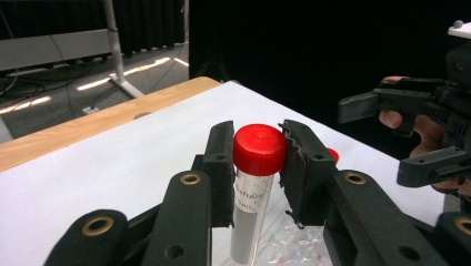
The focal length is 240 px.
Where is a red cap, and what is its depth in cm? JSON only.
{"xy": [259, 140], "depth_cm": 8.5}
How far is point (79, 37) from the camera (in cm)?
144.8
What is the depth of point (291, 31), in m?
1.065
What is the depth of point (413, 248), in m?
0.044
